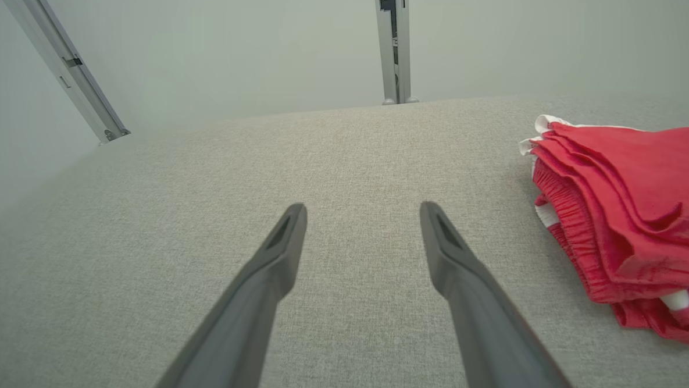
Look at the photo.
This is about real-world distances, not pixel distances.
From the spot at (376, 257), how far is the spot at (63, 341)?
approximately 27.5 centimeters
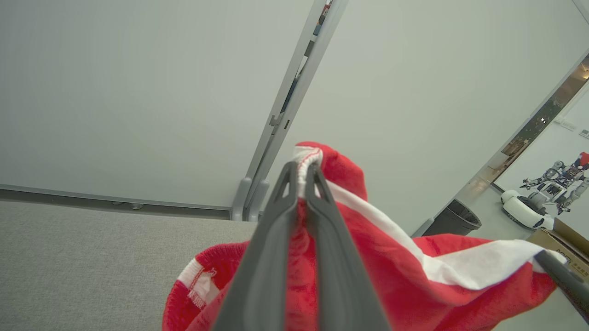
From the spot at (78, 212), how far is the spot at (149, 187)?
approximately 38.9 centimeters
